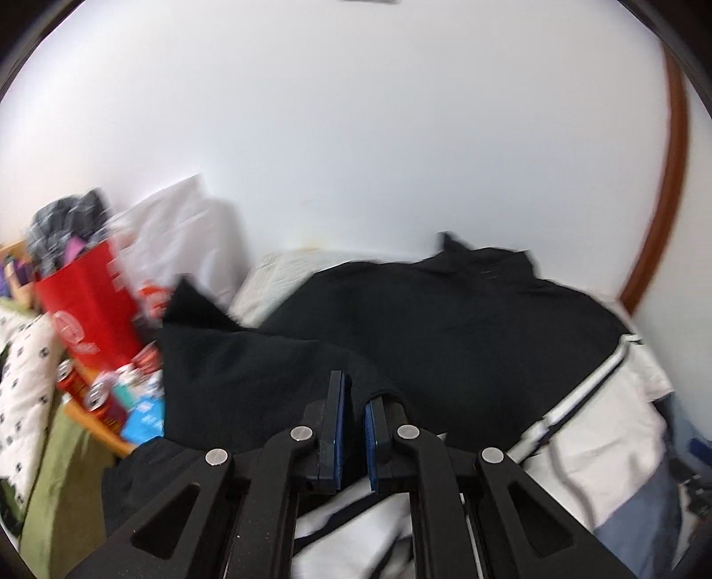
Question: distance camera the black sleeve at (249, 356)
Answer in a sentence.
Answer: The black sleeve at (249, 356) appears at a camera distance of 194 millimeters.

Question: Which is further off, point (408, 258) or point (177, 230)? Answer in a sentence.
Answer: Of the two, point (408, 258) and point (177, 230), the farther is point (408, 258).

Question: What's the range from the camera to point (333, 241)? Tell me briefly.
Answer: Judging by eye, point (333, 241) is 484 millimeters from the camera.

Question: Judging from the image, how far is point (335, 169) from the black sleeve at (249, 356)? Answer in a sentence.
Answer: From point (335, 169) to the black sleeve at (249, 356) it is 336 millimeters.

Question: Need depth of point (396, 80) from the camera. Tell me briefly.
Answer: Measured from the camera, point (396, 80) is 301 millimeters away.

